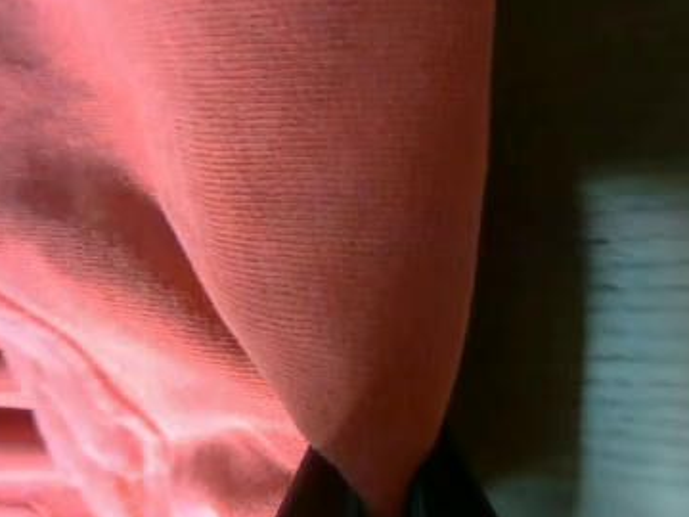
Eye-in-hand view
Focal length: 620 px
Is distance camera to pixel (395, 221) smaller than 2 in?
No.

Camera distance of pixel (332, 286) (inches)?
Around 3.5 in.

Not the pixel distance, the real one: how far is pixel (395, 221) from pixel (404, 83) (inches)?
Around 0.7 in.

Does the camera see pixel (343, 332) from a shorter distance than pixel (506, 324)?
Yes.

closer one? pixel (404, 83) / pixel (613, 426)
Pixel (404, 83).

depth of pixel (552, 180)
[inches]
Around 4.6 in.

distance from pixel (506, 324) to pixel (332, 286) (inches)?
Around 2.3 in.

